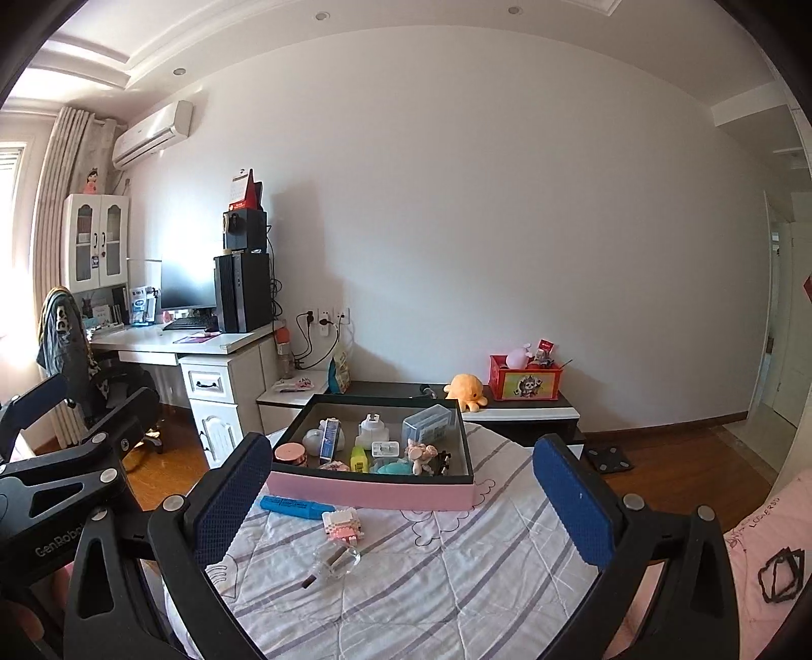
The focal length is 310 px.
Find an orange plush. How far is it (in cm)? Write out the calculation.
Location: (467, 391)
Edge pixels: (452, 379), (482, 408)
Apparent size = √((482 - 452)² + (408 - 379)²) = 42 px
Physical size ≈ 18.4 cm
Distance = focal length · physical size / apparent size = 310 · 18.4 / 42 = 135.8 cm
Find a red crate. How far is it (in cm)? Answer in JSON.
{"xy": [526, 384], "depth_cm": 136.8}
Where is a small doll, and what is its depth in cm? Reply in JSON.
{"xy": [421, 453], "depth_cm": 40.4}
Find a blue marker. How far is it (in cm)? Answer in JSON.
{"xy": [297, 506], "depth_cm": 34.9}
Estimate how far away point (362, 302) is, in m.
1.553
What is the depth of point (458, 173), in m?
1.365
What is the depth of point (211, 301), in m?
1.470
